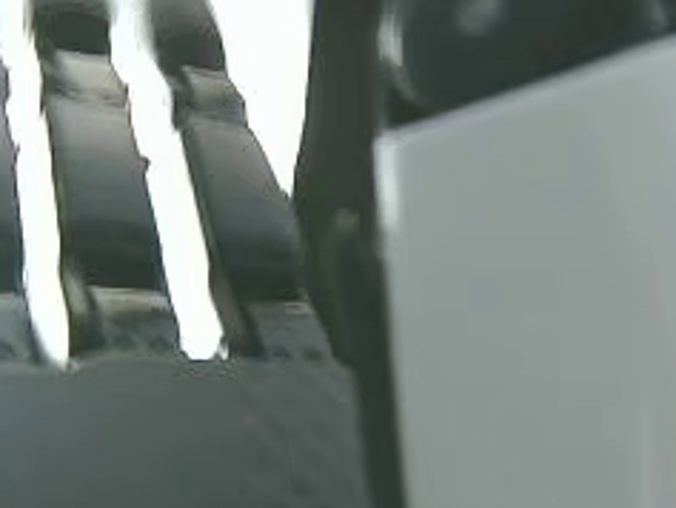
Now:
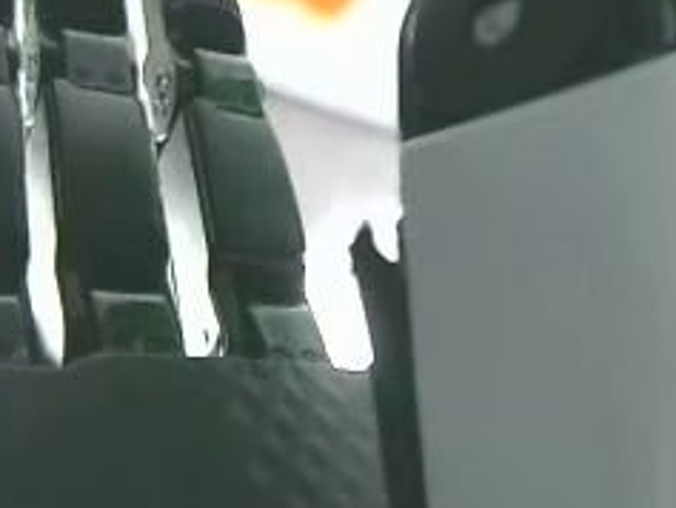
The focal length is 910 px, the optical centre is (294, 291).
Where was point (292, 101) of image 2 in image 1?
out of view
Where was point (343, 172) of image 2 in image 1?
out of view
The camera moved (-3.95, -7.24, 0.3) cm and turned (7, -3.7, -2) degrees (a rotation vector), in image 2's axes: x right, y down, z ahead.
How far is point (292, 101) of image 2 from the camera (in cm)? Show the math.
Same point in image 1: out of view, so can't triangulate
Estimated depth ~ 55.0 cm
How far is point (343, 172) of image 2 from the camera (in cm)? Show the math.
Same point in image 1: out of view, so can't triangulate
Estimated depth ~ 58.6 cm
